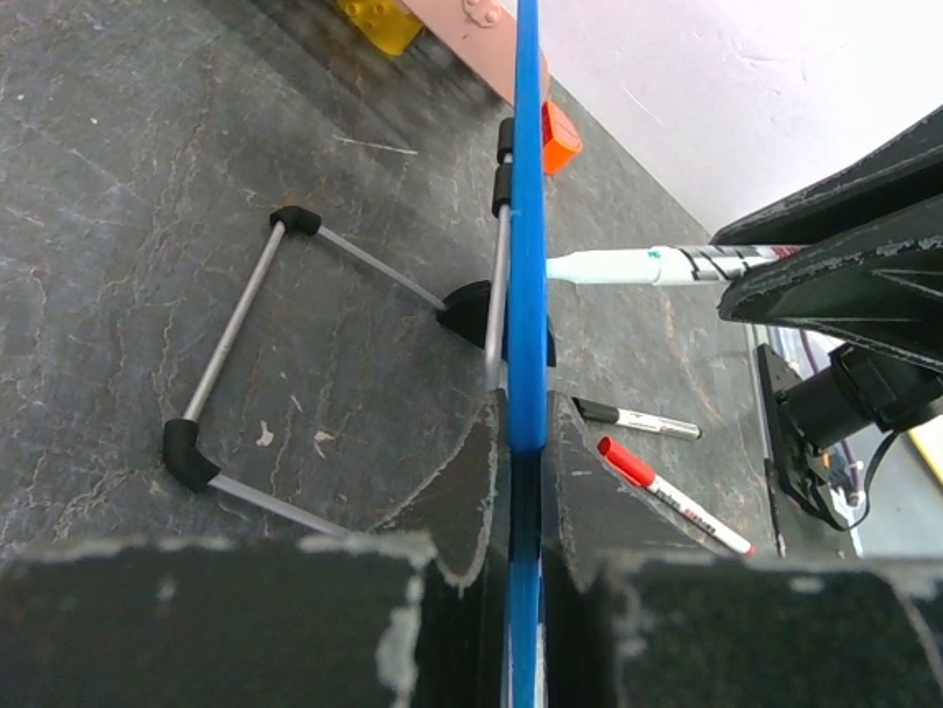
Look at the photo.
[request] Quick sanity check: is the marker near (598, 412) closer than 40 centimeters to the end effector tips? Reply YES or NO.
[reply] YES
